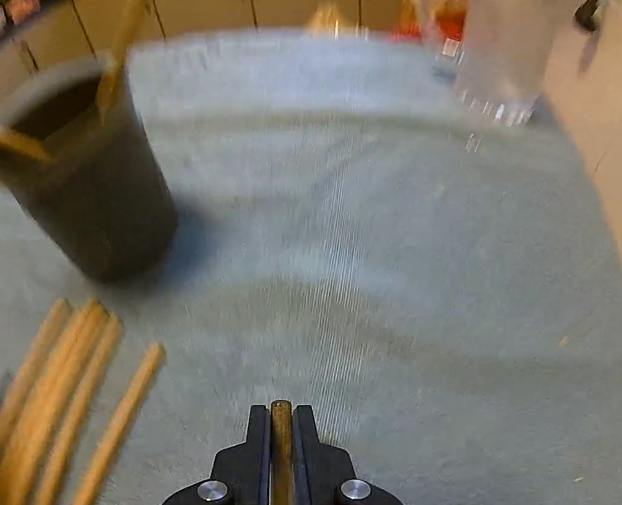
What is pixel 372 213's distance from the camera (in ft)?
0.72

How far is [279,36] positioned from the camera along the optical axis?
393 mm

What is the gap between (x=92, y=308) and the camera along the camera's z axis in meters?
0.18

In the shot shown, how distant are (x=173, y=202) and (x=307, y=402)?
0.14 metres

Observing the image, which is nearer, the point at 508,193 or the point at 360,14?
the point at 508,193

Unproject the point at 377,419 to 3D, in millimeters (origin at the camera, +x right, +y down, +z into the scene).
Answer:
(30, 72, 150)

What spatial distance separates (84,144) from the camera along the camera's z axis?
0.431 feet

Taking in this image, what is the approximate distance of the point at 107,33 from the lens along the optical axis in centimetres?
117.4

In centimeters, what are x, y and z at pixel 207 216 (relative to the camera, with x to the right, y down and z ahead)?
(-6.2, -2.3, 22.2)

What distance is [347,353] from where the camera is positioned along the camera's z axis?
6.63 inches

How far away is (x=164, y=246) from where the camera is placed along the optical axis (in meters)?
0.21

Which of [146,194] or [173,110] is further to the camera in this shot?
[173,110]

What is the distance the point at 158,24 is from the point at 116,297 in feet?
4.64

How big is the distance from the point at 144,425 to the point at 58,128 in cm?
16.8

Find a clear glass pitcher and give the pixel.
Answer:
(513, 21)

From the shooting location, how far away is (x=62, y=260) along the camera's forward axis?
0.21 meters

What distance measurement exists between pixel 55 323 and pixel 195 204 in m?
0.11

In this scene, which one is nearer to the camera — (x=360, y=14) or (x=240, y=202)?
(x=240, y=202)
